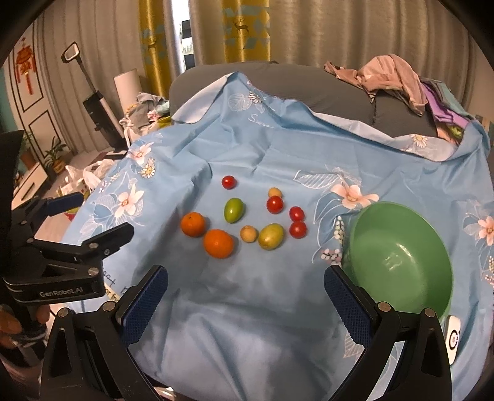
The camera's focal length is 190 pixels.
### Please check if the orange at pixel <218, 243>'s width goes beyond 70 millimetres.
No.

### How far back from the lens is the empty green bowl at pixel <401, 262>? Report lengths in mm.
246 millimetres.

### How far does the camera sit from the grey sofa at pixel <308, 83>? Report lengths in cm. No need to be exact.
50 centimetres.

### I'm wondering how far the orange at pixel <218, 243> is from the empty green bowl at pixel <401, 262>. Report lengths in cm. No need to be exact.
32 centimetres.

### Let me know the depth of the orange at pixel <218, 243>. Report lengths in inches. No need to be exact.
11 inches.

